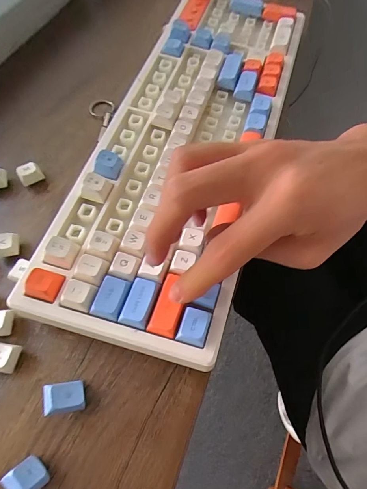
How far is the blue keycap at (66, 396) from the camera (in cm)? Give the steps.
Edges: (42, 401), (85, 394)
Physical size ~ 2.7 cm
Size in the image = sqrt((85 - 42)**2 + (401 - 394)**2) = 44 px
Focal length ~ 310 px
Depth = focal length * physical size / size in the image = 310 * 2.7 / 44 = 19.0 cm
